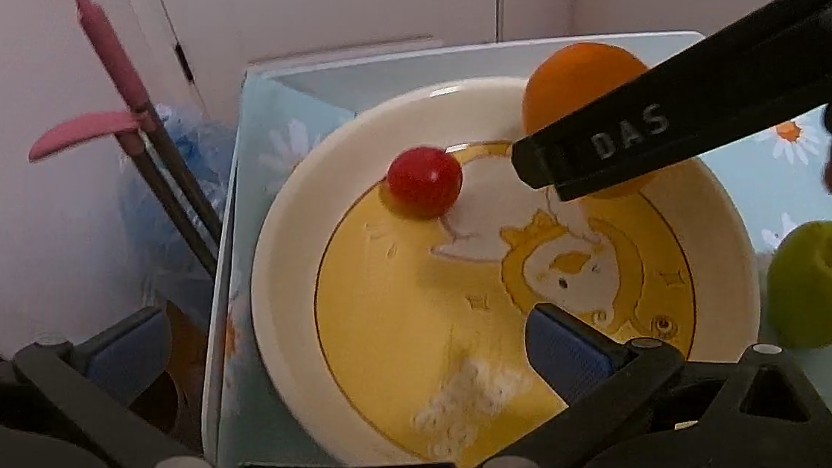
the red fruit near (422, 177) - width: 3.3 centimetres
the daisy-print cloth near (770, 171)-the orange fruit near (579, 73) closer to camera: The orange fruit
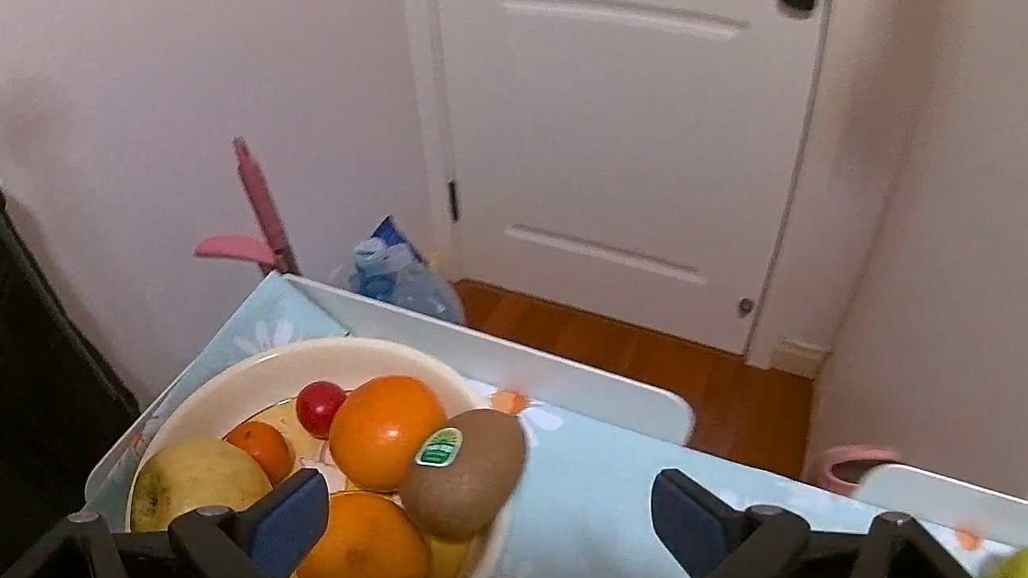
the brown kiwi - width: 4.3 centimetres
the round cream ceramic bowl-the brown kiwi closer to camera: The brown kiwi
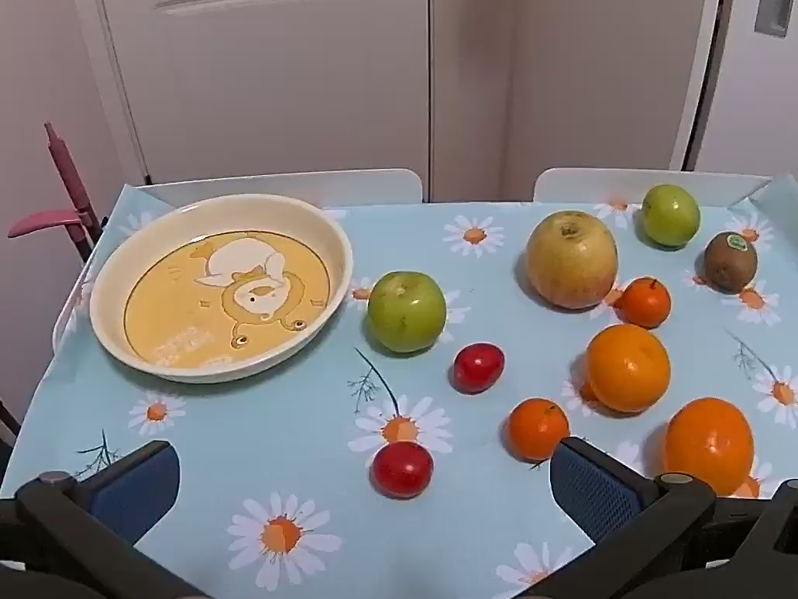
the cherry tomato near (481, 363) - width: 3.3 centimetres
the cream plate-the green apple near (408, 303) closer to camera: The green apple
